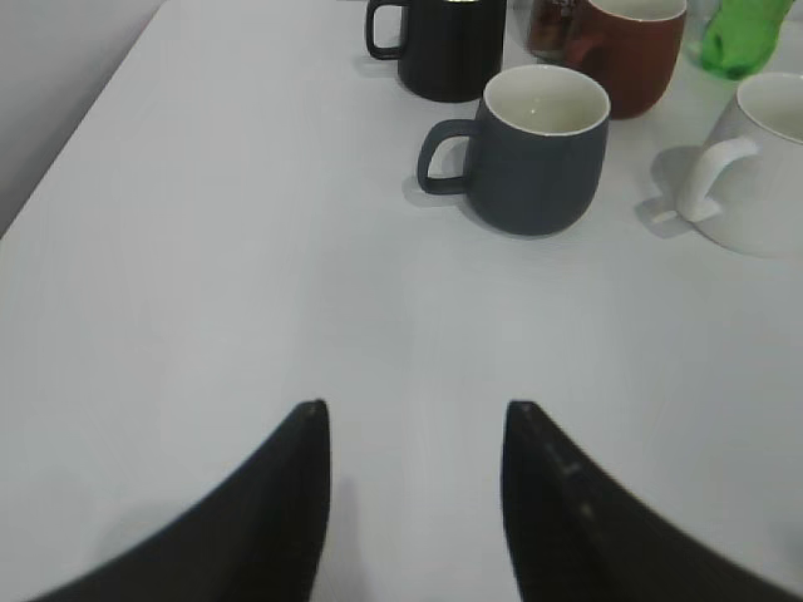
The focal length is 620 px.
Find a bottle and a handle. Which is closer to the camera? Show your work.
Bottle: at (740, 40), depth ~ 53.8 cm
Handle: at (695, 206), depth ~ 39.4 cm
Compare the depths: 39.4 < 53.8
Closer: handle
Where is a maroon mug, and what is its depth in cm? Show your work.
Pixel: (622, 43)
Endpoints: (565, 59), (675, 59)
Size in pixels = 675 - 565 = 110 px
Physical size ~ 8.9 cm
Depth = focal length * physical size / size in pixels = 620 * 8.9 / 110 = 50.2 cm
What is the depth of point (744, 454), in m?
0.313
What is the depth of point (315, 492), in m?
0.103
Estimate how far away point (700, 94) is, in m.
0.542
